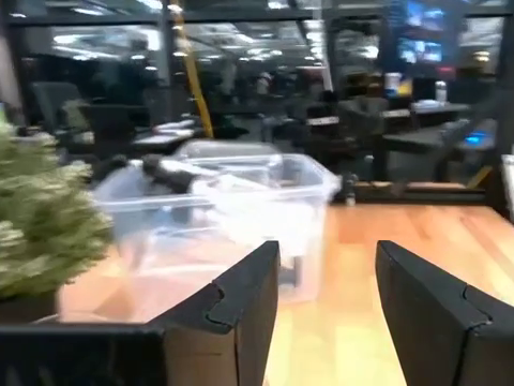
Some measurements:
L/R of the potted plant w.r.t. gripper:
Left.
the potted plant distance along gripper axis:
16.2 centimeters.
